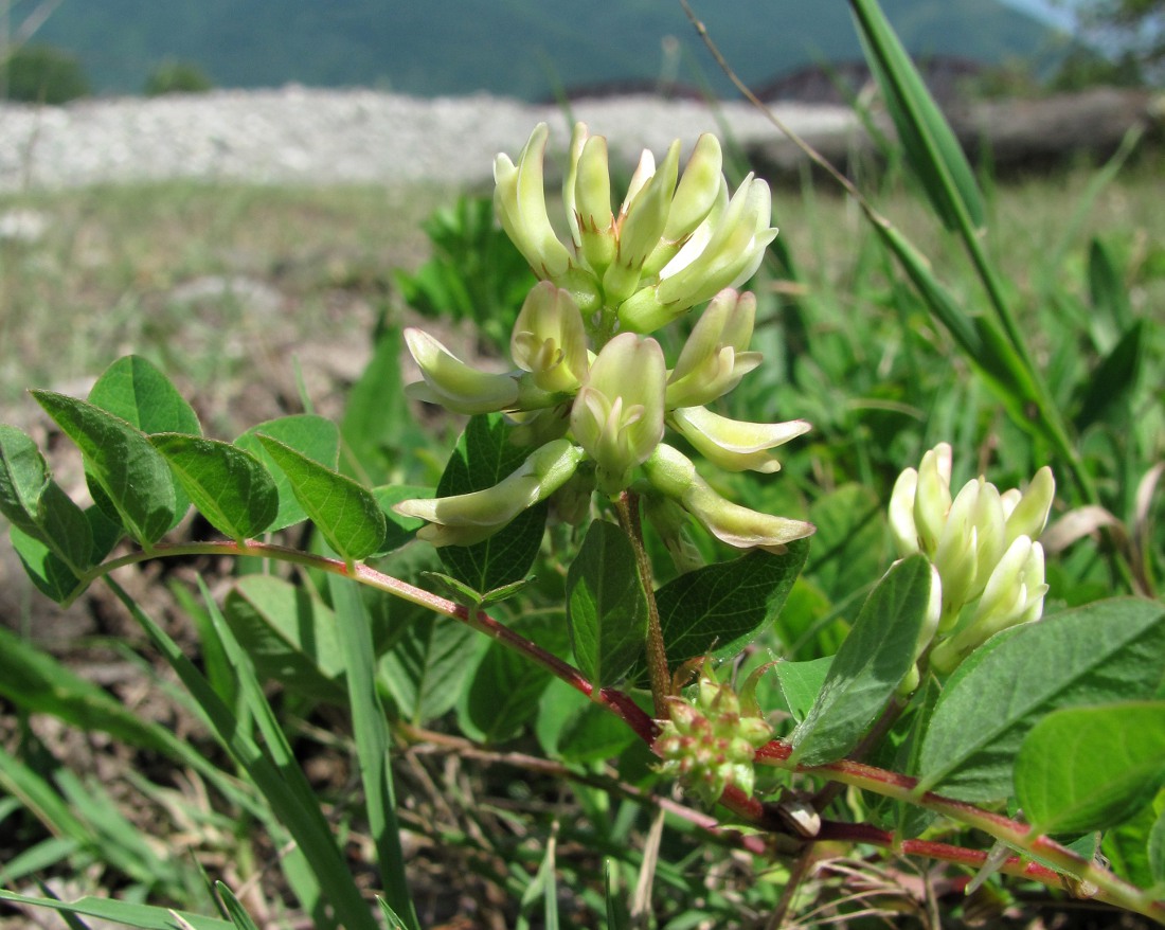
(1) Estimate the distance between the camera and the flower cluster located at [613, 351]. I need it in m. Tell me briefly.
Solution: 0.128 metres or so.
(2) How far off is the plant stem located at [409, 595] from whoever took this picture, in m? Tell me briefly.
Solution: About 0.138 metres from the camera.
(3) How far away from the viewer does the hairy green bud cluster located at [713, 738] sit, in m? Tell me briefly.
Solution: About 0.122 metres from the camera.
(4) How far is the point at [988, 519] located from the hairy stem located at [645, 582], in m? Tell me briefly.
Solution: approx 0.031 metres
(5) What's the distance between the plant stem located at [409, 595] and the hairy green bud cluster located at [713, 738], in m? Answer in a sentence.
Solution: They're about 0.032 metres apart.
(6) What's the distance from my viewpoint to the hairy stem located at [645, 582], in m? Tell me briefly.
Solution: 0.130 metres from the camera.
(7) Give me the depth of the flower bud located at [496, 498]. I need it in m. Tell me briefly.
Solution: About 0.133 metres from the camera.
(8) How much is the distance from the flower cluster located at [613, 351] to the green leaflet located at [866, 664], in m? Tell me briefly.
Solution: Around 0.033 metres, point to point.
